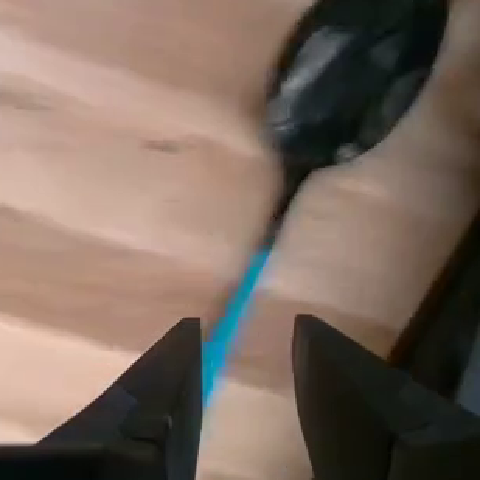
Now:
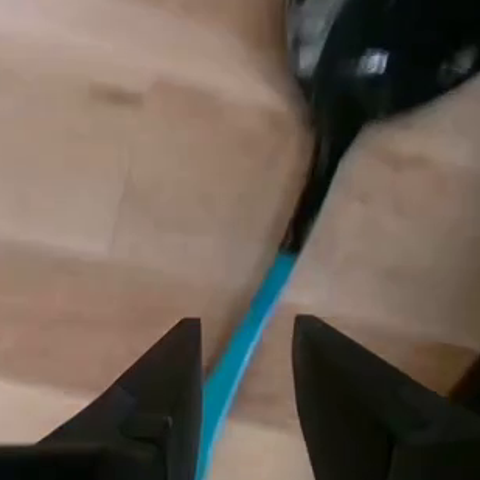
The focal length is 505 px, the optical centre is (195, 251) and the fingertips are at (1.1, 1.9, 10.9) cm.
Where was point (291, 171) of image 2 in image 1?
[266, 197]
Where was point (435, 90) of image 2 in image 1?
[365, 148]
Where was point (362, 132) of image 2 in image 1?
[311, 173]
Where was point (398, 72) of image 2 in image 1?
[341, 135]
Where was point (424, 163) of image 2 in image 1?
[352, 195]
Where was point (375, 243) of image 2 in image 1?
[321, 246]
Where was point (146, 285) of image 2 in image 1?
[168, 269]
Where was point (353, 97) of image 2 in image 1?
[312, 149]
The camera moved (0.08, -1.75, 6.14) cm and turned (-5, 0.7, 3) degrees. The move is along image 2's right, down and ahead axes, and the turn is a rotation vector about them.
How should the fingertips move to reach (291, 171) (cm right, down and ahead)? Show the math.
Same point in image 1: (266, 197)
Lens distortion: small
Without the rotation = (266, 197) rotated by (5, -0.7, -3) degrees = (257, 148)
Parallax in x = 257 - 291 = -34 px
Pixels from centre = 257 - 195 = 62 px
Depth = (focal length × move right - pixels from centre × move ahead) / parallax = (505 × 0.08 - 62 × 6.14) / (-34) = (40.4 - 380.68) / (-34) = -340.28 / (-34) = 10.0 cm
Right of the camera = (x - centre x) × depth / focal length = (291 - 195) × 10.0 / 505 = 1.9 cm
Down from the camera = (y - centre y) × depth / focal length = (171 - 251) × 10.0 / 505 = -1.6 cm
From the fingertips = (right, down, depth) - fingertips = (1.9, -1.6, 10.0) - (1.1, 1.9, 10.9) = (0.8, -3.5, -0.9) cm
Between the fingers? no
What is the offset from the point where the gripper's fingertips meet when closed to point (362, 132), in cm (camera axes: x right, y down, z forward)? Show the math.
Same point in image 1: (311, 173)
Lens distortion: small
Without the rotation = (311, 173) rotated by (5, -0.7, -3) degrees = (301, 121)
Parallax in x = 301 - 362 = -61 px
Pixels from centre = 301 - 195 = 106 px
Depth = (focal length × move right - pixels from centre × move ahead) / parallax = (505 × 0.08 - 106 × 6.14) / (-61) = (40.4 - 650.84) / (-61) = -610.44 / (-61) = 10.0 cm
Right of the camera = (x - centre x) × depth / focal length = (362 - 195) × 10.0 / 505 = 3.3 cm
Down from the camera = (y - centre y) × depth / focal length = (132 - 251) × 10.0 / 505 = -2.4 cm
From the fingertips = (right, down, depth) - fingertips = (3.3, -2.4, 10.0) - (1.1, 1.9, 10.9) = (2.2, -4.3, -0.9) cm
Between the fingers? no
